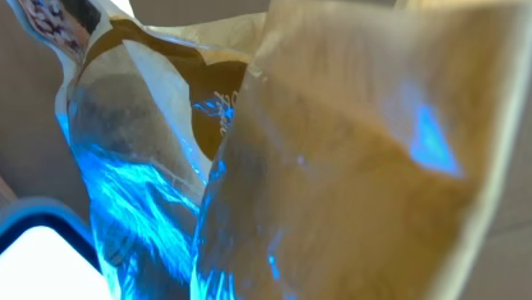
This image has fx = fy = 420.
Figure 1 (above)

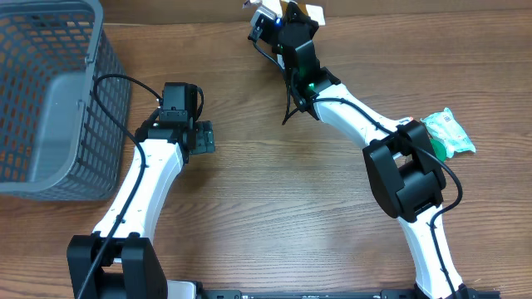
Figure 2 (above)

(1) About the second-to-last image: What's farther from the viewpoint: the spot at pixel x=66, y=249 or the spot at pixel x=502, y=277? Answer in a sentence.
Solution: The spot at pixel x=502, y=277 is farther.
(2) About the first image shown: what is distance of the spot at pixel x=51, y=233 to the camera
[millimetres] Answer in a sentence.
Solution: It's about 177 mm away.
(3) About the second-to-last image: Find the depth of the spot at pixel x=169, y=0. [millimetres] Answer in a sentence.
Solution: It's 220 mm away.
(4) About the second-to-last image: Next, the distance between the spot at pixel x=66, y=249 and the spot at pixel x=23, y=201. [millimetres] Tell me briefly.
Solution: About 26 mm.
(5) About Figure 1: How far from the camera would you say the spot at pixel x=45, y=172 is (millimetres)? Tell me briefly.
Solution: About 278 mm.
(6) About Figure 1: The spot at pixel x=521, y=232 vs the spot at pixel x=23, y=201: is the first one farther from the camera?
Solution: Yes
